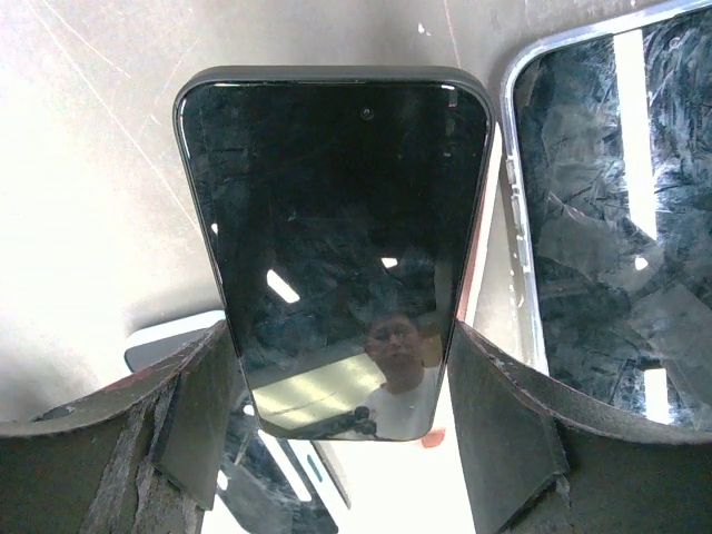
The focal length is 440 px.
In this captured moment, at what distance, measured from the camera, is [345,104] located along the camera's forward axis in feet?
0.309

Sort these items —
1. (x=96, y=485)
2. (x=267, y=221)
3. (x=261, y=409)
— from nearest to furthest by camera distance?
(x=96, y=485) → (x=267, y=221) → (x=261, y=409)

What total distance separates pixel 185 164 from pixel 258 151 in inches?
0.77

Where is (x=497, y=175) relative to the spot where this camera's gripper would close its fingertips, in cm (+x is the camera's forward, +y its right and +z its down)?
(0.0, 5.2, -5.3)

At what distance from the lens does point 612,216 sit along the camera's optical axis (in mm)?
136

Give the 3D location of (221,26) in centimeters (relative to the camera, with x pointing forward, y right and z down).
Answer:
(14.9, -4.6, -8.4)

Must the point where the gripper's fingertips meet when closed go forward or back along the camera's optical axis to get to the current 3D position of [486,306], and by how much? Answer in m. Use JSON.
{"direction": "forward", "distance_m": 0.023}

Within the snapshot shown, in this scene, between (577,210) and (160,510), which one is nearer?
(160,510)

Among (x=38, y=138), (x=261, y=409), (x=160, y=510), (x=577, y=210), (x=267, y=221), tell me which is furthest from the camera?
(x=38, y=138)

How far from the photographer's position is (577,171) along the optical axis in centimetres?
13.3

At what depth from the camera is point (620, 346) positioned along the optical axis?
155mm

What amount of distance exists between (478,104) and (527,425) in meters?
0.066

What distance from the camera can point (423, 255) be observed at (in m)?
0.119

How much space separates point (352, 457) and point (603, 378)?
13.0 cm

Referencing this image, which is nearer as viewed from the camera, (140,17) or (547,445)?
(547,445)

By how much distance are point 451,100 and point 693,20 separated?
0.243 ft

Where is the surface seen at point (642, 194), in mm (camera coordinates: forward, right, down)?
(131, 87, -23)

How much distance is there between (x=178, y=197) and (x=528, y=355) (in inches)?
6.28

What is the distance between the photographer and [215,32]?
151 mm

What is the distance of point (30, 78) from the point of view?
0.175m

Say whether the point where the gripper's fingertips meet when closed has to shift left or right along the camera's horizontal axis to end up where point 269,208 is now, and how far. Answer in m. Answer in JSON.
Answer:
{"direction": "left", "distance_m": 0.018}

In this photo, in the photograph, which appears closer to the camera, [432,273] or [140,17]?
[432,273]

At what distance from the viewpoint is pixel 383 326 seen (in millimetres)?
137

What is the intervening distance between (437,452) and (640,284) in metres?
0.122

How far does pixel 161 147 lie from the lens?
0.175 m

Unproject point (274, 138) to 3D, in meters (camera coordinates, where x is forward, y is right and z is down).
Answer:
(0.099, -0.019, -0.030)

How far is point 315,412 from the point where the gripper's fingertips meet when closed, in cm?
4.0
